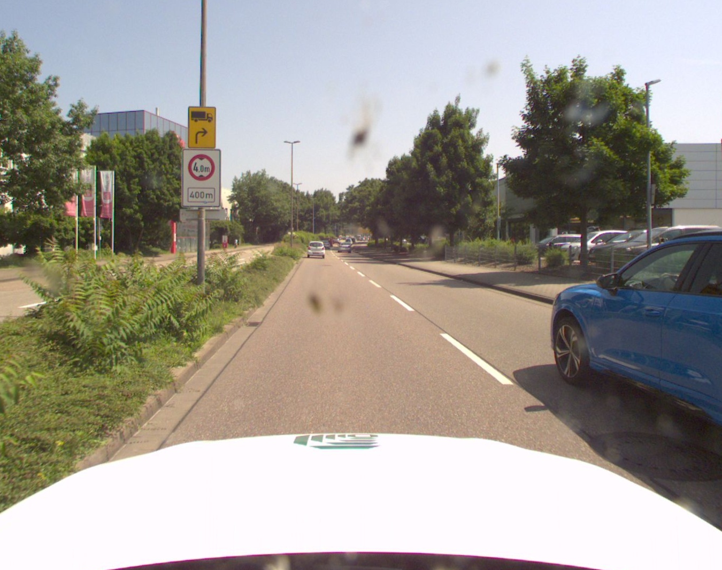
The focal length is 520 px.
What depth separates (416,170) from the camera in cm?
3799

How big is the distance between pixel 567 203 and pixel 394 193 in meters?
28.9

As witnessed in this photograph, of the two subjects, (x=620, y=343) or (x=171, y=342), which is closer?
(x=620, y=343)

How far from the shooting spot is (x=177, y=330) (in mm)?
6821

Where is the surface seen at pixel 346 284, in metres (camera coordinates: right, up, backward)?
(-0.58, 0.05, -18.55)

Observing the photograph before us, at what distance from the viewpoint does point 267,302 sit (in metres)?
13.0

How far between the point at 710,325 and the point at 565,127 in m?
17.0

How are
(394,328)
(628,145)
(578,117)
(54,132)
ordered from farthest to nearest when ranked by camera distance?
1. (54,132)
2. (578,117)
3. (628,145)
4. (394,328)

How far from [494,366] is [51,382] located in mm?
4848

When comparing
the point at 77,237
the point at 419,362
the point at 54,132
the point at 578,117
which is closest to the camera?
the point at 419,362

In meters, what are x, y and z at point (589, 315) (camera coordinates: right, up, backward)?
(2.21, -0.28, -5.27)

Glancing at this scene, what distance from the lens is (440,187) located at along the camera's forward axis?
121 feet

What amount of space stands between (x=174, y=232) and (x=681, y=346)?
67.5 metres

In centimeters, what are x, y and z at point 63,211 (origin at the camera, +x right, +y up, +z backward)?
(-2085, 506, -3467)

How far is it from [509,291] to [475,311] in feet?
15.6

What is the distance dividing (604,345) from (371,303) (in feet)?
26.2

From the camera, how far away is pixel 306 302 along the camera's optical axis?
42.9 ft

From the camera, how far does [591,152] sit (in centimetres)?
1655

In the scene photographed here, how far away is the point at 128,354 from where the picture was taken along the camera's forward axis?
418 cm

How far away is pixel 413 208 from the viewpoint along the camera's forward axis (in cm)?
3934

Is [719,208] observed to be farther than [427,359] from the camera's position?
Yes

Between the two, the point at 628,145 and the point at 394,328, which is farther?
the point at 628,145

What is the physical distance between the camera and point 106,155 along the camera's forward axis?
4354 cm
